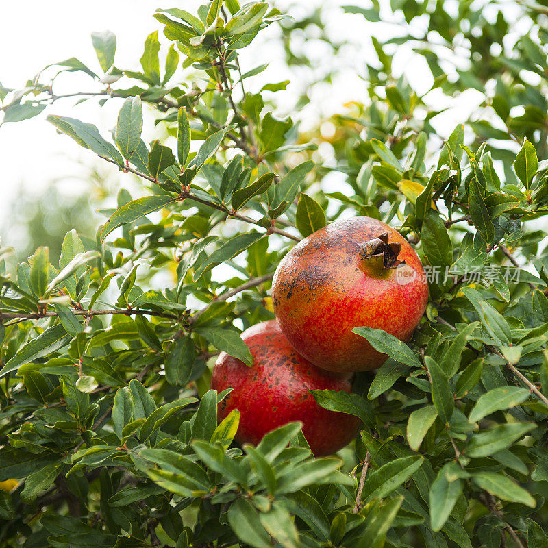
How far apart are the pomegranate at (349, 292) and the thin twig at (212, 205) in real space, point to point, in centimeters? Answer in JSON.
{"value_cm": 10.4}
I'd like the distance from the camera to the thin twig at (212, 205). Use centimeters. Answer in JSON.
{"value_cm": 45.1}
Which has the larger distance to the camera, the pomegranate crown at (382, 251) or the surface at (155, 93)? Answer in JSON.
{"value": "surface at (155, 93)"}
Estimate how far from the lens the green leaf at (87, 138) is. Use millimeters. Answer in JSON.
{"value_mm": 416}
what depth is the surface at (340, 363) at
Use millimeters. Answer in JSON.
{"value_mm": 426}
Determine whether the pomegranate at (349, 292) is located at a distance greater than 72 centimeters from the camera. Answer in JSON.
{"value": false}
